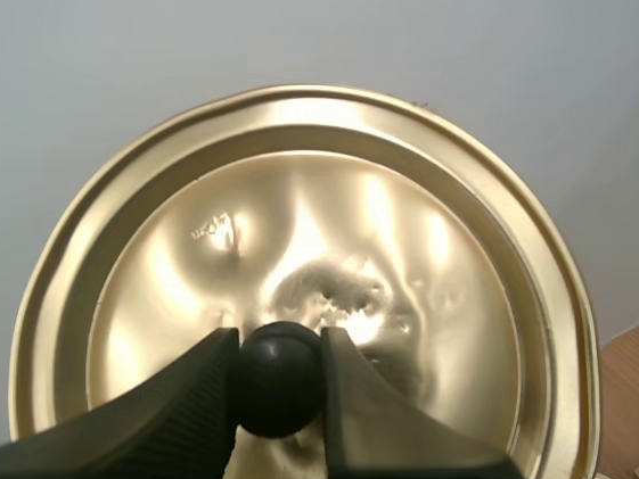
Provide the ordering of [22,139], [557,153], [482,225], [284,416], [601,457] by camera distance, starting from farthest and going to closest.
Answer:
[601,457] > [557,153] > [22,139] > [482,225] > [284,416]

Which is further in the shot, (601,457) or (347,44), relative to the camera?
(601,457)

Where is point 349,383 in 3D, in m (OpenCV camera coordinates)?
(0.006, 0.028, 0.088)

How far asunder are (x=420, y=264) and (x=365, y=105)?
0.183 feet

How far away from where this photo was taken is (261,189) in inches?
6.10

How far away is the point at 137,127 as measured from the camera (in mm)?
292

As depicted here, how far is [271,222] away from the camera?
15.3 centimetres

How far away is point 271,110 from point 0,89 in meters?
0.209

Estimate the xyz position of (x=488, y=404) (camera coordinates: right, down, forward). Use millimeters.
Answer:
(52, 51, 137)

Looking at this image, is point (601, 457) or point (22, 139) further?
point (601, 457)

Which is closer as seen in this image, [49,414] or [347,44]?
[49,414]

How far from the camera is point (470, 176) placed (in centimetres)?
13.8

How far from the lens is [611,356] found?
580 mm

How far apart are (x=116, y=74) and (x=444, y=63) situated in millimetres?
226

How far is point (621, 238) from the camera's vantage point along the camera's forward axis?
487mm

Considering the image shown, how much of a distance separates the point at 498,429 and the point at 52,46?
295 millimetres

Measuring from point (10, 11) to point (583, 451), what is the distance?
327mm

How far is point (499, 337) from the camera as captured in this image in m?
0.140

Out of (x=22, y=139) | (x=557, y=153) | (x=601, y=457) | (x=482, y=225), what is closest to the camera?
(x=482, y=225)

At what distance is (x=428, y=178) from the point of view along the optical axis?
0.146m

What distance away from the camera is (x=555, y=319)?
130 mm

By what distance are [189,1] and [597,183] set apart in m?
0.405

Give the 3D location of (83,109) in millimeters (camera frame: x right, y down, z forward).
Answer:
(-149, -82, 278)
